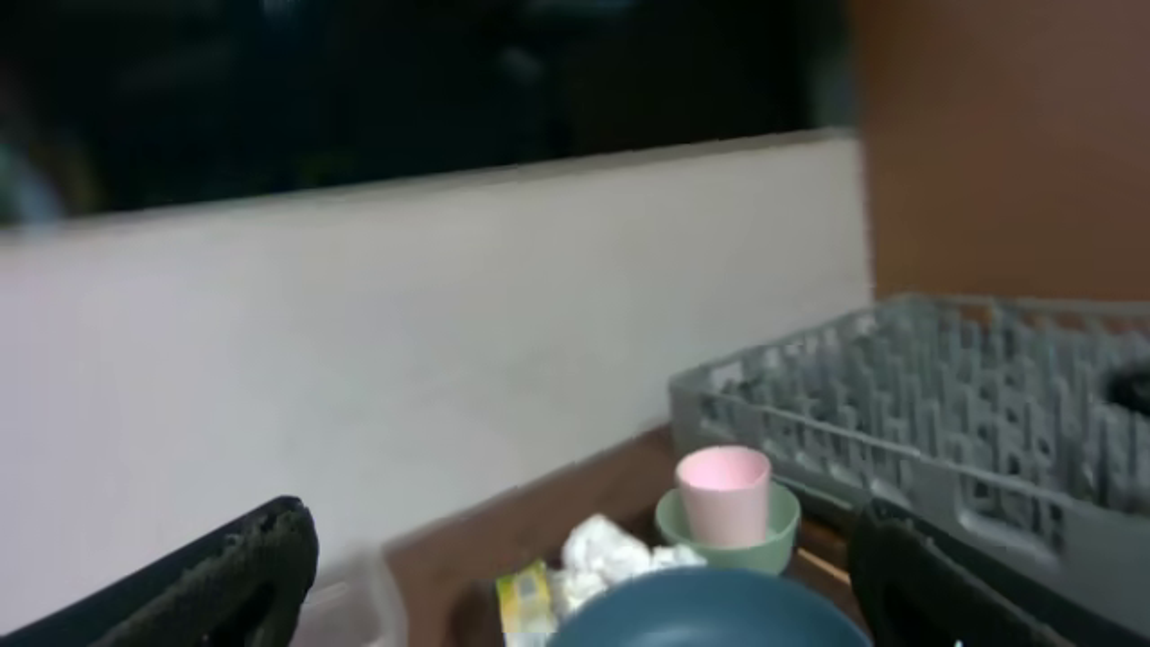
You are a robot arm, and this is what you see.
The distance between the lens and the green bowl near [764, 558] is 45 centimeters.
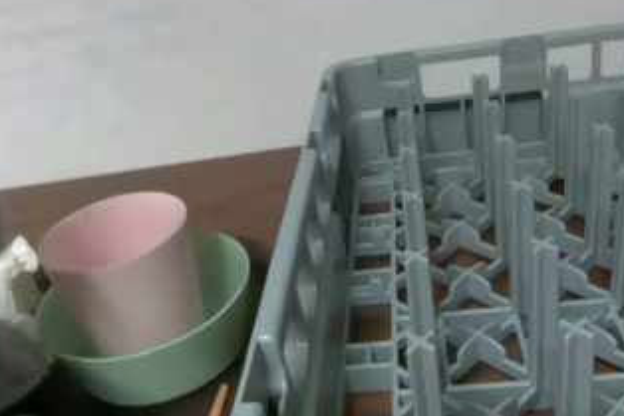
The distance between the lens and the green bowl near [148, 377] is 32 centimeters.
